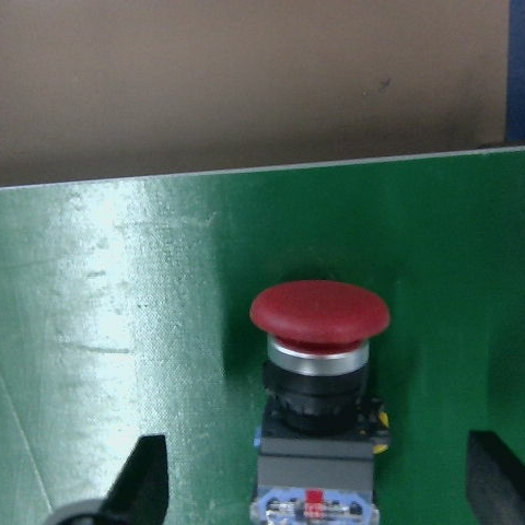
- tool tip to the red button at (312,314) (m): 0.045
